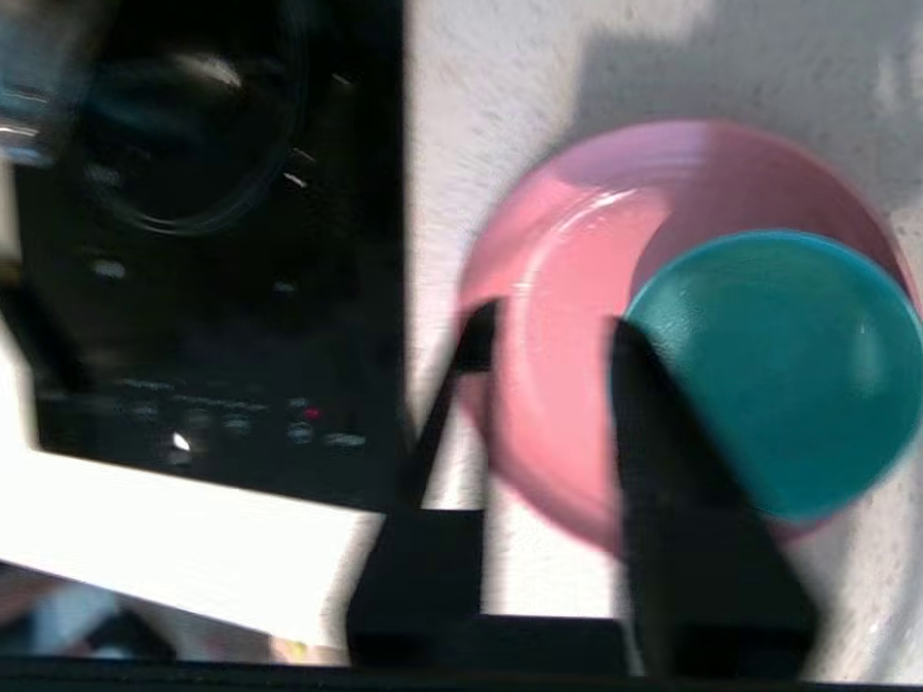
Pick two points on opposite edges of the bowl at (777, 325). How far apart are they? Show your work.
Actual size ≈ 10.7 cm
Endpoints: (718, 238), (882, 478)
Apparent size = √((882 - 718)² + (478 - 238)²) = 291 px
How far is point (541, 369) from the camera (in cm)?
31.2
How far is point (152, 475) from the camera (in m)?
0.422
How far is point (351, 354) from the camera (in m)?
0.355
